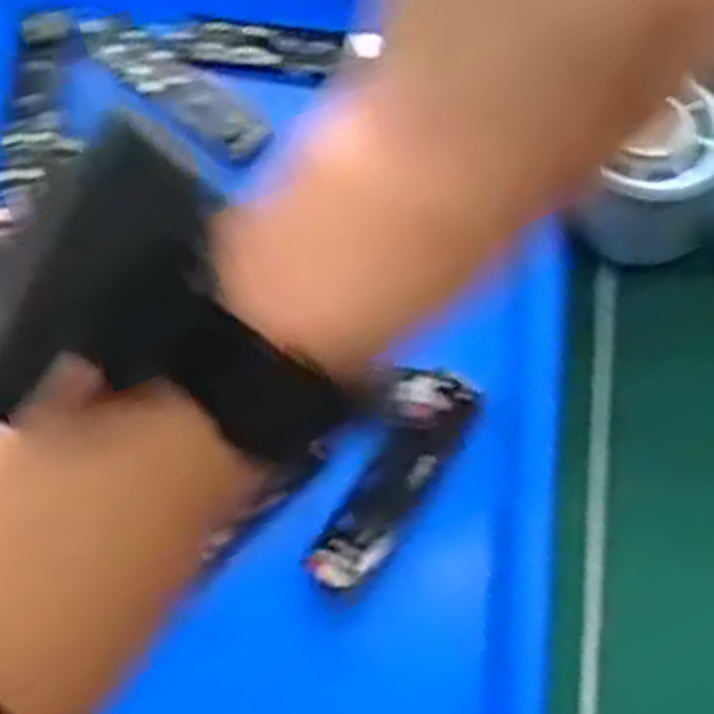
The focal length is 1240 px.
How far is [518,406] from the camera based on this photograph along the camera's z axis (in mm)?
454

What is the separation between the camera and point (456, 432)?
46.5 centimetres

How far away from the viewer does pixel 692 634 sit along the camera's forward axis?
0.547 m

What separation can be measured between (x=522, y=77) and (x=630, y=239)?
0.754 ft

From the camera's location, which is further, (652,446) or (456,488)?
(652,446)

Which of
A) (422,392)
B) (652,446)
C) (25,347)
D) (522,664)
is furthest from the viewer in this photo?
(652,446)

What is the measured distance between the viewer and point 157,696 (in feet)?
1.472

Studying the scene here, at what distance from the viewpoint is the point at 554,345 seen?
450mm

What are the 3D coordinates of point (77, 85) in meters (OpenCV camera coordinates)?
(-0.114, -0.112, 0.528)

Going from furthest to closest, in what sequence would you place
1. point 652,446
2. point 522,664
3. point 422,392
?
point 652,446 → point 422,392 → point 522,664

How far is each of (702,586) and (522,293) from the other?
17.2 centimetres

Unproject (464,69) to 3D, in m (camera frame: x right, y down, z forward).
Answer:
(0.024, -0.064, 0.273)

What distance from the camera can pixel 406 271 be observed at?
288 mm

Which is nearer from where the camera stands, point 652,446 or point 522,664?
point 522,664

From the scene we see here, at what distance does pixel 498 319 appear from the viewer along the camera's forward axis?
470mm

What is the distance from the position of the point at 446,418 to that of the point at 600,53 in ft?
0.736

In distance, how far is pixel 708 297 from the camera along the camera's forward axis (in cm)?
49.4

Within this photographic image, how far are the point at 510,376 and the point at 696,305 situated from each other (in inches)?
3.77

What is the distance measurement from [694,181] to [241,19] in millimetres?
210

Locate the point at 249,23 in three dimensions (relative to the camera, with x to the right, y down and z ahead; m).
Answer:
(-0.044, -0.140, 0.527)

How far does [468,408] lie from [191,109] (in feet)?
0.549

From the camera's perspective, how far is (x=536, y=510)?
1.444 feet
